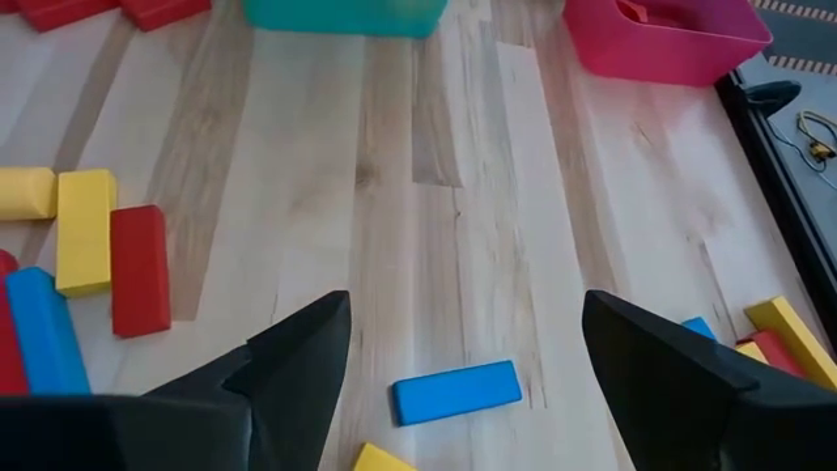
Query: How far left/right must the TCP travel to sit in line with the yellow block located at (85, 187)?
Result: left by 21.1 centimeters
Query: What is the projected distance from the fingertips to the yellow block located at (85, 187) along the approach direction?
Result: 14.7 centimeters
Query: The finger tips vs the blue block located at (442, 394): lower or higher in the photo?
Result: higher
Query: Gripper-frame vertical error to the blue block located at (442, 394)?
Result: down by 11.6 centimeters
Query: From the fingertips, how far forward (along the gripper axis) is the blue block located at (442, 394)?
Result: 10.3 centimeters
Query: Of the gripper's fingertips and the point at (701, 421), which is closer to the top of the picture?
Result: the gripper's fingertips
